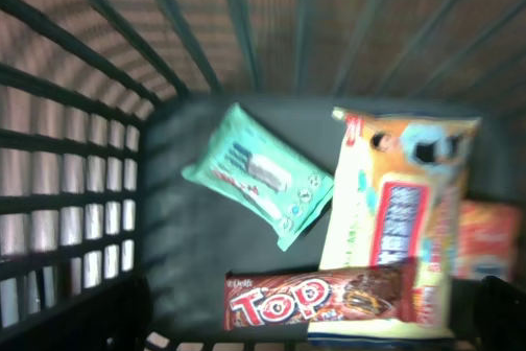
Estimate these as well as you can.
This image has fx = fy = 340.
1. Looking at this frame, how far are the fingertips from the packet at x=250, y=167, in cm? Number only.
21.0
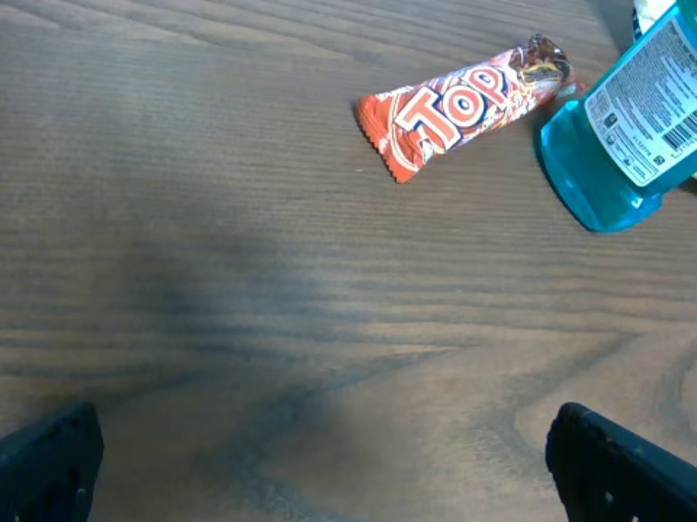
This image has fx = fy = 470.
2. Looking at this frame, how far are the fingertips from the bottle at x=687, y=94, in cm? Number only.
22.5
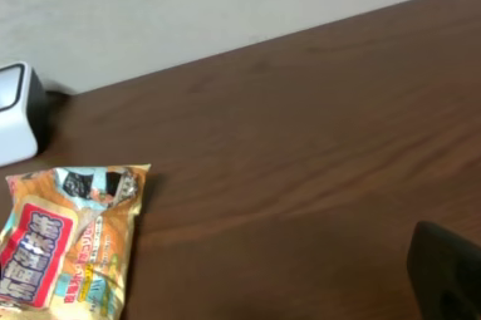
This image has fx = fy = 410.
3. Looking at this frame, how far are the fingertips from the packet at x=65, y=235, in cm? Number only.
24.3
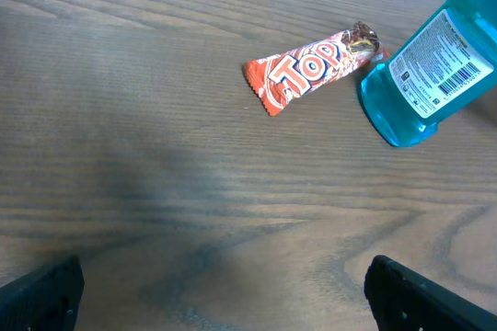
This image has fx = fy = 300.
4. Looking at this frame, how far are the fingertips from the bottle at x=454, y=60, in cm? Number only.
22.5
